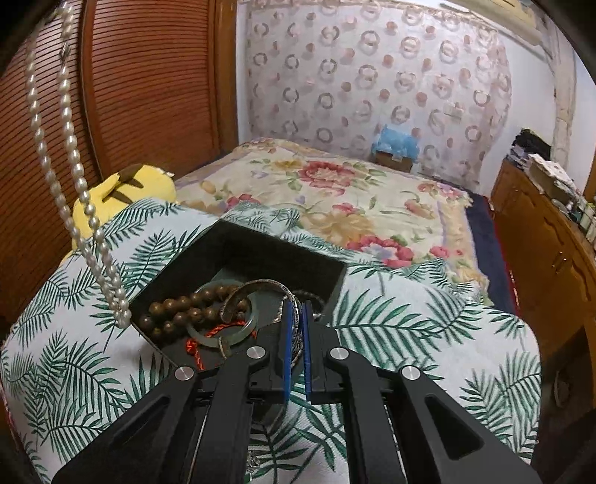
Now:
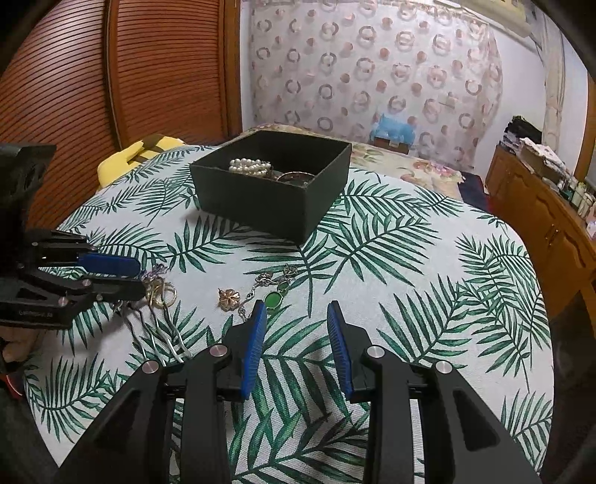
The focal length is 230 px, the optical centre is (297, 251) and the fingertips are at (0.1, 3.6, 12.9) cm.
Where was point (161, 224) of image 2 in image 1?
[116, 354]
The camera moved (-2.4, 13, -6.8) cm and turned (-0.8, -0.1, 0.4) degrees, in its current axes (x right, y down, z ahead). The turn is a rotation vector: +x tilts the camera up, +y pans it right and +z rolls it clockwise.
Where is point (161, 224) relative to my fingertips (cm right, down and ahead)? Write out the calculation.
In image 1: (116, 354)
Lens distortion: too large to triangulate
Estimated depth ≈ 22.3 cm
Right of the camera ≈ -15.1 cm
Down from the camera ≈ -3.0 cm
From the fingertips = (right, down, depth) − fingertips = (-15.1, -3.0, 22.3) − (0.1, 3.6, 12.9) = (-15.2, -6.6, 9.4) cm
Between the fingers? no
